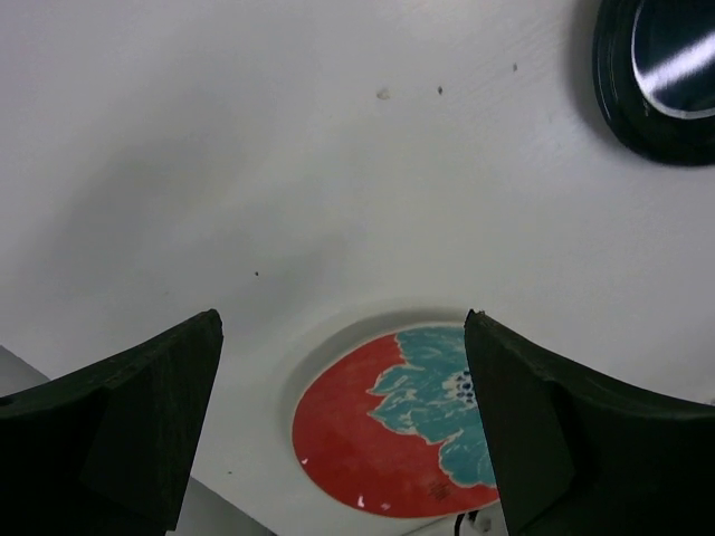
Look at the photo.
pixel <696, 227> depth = 0.29 meters
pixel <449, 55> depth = 0.23 meters
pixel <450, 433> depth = 0.36 meters
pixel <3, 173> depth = 0.25 meters
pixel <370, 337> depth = 0.32 meters
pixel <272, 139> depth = 0.25 meters
